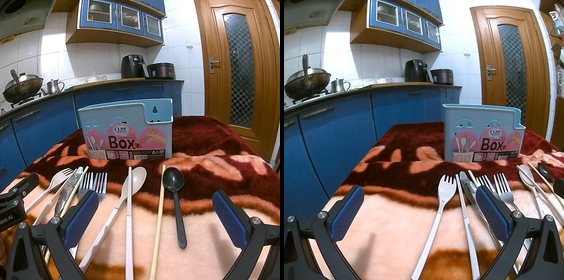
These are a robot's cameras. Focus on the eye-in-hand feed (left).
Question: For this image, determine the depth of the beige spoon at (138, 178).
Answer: About 19.0 cm

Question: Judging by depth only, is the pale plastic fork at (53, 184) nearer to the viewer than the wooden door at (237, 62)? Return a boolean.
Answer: True

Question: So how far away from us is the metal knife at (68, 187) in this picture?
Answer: About 19.7 cm

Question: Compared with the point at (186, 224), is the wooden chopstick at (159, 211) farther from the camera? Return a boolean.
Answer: True

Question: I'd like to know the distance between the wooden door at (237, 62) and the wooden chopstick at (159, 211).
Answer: About 149.6 cm

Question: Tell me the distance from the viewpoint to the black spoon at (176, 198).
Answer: About 14.7 cm

